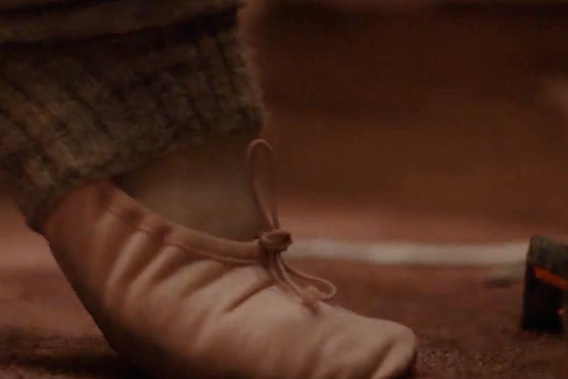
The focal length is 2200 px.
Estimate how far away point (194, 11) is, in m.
0.736
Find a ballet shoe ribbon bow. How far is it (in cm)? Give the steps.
Position in the image: (281, 235)
Edges: (248, 145), (310, 309)
Apparent size = √((310 − 248)² + (309 − 145)²) = 175 px
Actual size ≈ 5.8 cm
Distance from the camera = focal length × actual size ÷ apparent size = 2200 × 5.8 ÷ 175 = 72.9 cm
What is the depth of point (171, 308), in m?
0.708
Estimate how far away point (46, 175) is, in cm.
72.7
